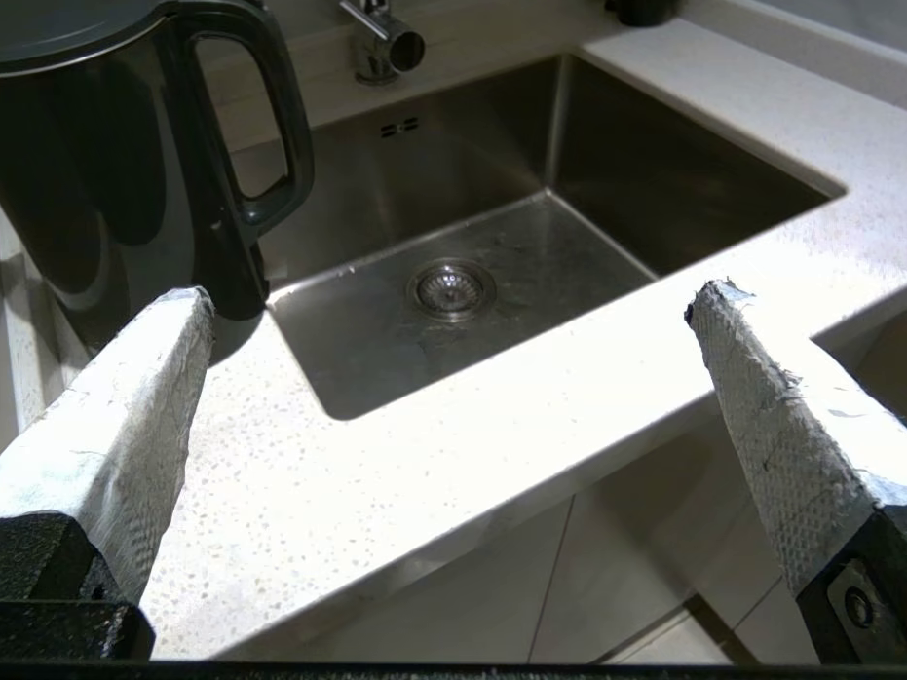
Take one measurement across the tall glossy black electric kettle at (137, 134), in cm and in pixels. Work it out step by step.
Actual size ≈ 19.0 cm
Endpoints: (9, 222), (283, 35)
Apparent size = √((283 - 9)² + (222 - 35)²) = 332 px
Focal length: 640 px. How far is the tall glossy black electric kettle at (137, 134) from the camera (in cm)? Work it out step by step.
Depth = focal length × actual size / apparent size = 640 × 19.0 / 332 = 36.6 cm
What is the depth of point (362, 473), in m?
0.388
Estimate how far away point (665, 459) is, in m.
0.498
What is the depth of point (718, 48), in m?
0.763
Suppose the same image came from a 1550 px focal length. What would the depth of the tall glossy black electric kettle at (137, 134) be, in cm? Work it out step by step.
Depth = focal length × actual size / apparent size = 1550 × 19.0 / 332 = 88.7 cm
